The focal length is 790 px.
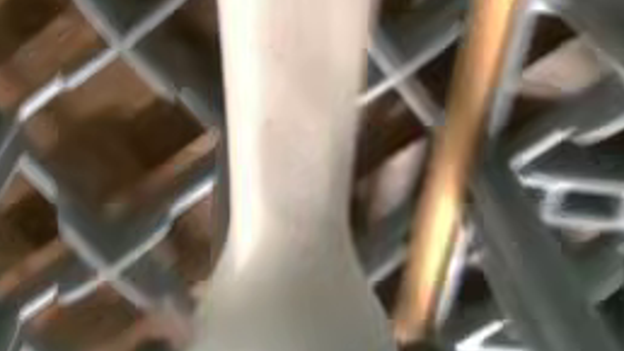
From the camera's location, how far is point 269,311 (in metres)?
0.10

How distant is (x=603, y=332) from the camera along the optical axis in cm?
13.2

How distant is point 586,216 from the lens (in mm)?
186

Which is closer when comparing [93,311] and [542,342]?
[542,342]

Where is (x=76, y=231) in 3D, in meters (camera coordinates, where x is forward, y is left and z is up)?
(0.170, 0.051, -0.012)

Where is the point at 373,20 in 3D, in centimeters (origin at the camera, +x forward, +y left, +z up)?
(16.6, -1.3, 3.3)

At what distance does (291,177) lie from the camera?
3.48 inches

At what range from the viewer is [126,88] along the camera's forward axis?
0.18 meters

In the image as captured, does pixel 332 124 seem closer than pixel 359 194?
Yes

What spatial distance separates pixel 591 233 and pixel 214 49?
0.332ft

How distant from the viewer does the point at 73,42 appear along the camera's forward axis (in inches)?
6.60

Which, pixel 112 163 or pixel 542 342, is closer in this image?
pixel 542 342

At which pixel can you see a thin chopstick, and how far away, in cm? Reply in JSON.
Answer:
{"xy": [499, 25], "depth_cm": 15.4}

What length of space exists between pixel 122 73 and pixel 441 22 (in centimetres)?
7.1

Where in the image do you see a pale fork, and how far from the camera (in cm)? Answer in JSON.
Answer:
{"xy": [289, 98], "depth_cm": 8.2}

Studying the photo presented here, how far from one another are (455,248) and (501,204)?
0.089 feet

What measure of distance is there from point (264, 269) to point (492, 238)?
0.247ft

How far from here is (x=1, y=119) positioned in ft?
0.52

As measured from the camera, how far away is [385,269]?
0.19 metres
